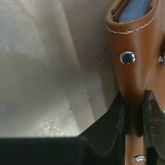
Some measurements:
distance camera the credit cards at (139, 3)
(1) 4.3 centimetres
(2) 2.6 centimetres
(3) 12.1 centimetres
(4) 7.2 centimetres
3
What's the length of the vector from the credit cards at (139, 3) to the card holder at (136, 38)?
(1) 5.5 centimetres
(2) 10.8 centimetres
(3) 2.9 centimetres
3
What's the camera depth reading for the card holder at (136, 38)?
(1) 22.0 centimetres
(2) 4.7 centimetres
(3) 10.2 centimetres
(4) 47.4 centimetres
3
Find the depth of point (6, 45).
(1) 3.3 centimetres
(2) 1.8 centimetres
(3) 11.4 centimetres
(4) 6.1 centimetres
3
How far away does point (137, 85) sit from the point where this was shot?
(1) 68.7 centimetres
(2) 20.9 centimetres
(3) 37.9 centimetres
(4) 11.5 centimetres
4
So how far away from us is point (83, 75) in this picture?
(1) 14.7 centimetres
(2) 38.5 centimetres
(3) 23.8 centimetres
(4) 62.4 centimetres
1
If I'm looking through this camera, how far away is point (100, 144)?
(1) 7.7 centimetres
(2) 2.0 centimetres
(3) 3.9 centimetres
1
